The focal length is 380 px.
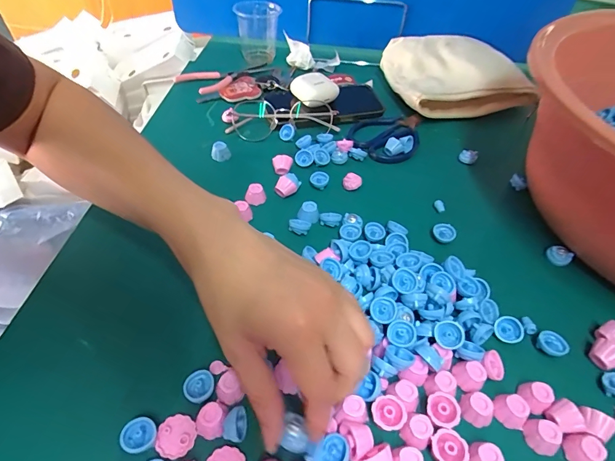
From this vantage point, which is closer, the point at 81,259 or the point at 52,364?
the point at 52,364

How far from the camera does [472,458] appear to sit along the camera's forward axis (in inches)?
8.65

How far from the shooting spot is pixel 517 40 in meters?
0.724

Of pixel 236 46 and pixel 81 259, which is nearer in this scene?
pixel 81 259

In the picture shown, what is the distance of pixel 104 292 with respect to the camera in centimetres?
28.7

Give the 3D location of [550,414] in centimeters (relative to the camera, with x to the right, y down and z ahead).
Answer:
(15.3, 11.6, 23.8)

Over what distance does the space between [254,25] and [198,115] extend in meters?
0.200

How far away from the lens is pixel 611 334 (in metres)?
0.274

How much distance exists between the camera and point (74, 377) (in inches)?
9.85

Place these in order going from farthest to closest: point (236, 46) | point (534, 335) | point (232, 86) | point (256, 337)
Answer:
point (236, 46), point (232, 86), point (534, 335), point (256, 337)

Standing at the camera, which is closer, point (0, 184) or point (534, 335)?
point (534, 335)

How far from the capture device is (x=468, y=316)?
27.9 centimetres

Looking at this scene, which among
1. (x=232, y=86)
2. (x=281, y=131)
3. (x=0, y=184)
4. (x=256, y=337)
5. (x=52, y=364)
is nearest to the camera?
(x=256, y=337)

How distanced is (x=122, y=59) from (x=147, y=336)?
0.764 m

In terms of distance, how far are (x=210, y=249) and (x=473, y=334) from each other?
0.197 m

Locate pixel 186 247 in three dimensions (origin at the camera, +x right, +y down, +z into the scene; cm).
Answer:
(-7.1, 1.0, 22.0)

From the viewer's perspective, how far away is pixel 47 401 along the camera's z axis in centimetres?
23.9

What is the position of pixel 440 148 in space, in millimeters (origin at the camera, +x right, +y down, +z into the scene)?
(154, -95, 437)

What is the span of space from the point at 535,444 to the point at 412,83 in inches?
16.00

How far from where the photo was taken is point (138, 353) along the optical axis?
0.264 m

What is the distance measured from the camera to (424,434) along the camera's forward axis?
0.733 ft

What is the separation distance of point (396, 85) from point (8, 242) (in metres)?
0.792

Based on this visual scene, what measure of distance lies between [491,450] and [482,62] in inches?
17.87
